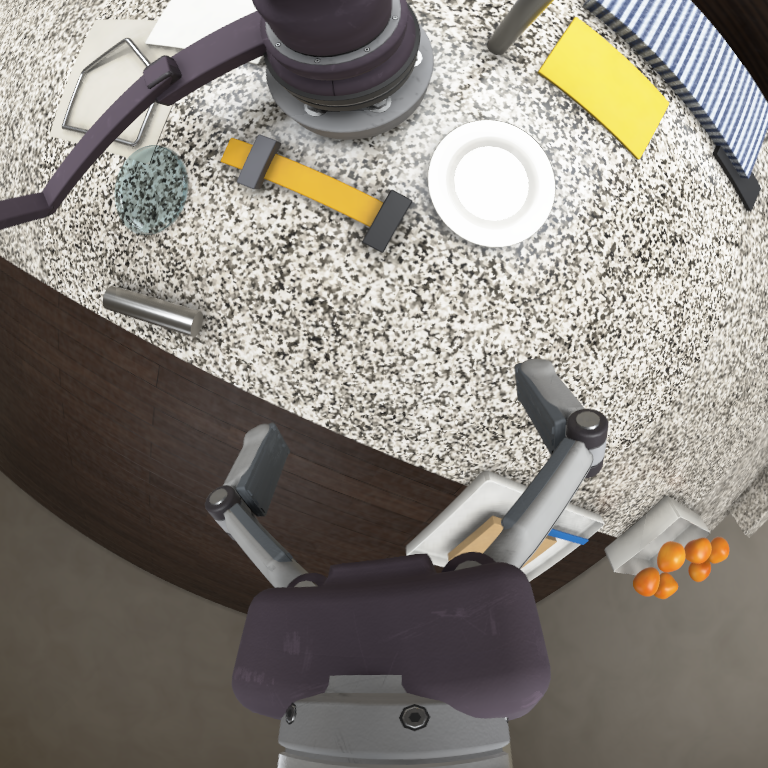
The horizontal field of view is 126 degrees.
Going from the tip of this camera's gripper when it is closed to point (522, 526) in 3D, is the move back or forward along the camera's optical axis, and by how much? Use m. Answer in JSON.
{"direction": "back", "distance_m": 0.065}

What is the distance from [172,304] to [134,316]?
63 mm

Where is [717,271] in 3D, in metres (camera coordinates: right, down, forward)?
(0.538, -0.181, 0.357)

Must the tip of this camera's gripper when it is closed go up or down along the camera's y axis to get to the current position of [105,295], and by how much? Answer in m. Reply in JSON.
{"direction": "up", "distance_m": 0.134}

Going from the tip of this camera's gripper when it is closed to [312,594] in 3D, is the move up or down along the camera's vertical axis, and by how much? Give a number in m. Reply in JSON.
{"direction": "down", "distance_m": 0.029}

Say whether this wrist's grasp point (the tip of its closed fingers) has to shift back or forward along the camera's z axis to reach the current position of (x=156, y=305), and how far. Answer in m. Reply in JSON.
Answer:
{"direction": "forward", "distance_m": 0.257}

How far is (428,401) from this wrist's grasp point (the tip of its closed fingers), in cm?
36.2

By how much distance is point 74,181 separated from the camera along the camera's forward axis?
0.210m

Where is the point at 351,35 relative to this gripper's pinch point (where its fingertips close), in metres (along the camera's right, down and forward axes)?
(-0.024, -0.228, 0.011)

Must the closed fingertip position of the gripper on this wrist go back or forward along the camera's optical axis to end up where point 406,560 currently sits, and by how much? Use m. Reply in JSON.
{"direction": "back", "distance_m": 0.069}

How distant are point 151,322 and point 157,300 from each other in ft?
0.101

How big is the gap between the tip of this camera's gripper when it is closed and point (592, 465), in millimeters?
72

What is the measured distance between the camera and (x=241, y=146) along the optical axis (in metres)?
0.305

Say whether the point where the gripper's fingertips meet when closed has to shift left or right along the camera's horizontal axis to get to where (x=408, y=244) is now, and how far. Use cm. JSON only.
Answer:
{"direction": "right", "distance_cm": 2.5}

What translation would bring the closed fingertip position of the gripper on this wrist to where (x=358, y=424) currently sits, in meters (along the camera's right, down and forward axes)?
(-0.041, 0.050, 0.379)

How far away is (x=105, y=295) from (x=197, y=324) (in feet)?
0.517

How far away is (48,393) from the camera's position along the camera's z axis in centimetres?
153.5

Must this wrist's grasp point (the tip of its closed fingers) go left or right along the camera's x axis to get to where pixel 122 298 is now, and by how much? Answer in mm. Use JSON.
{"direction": "left", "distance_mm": 363}

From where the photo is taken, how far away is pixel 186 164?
12.63 inches

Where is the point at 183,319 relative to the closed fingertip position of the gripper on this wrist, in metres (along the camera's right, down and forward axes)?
(-0.261, -0.092, 0.262)
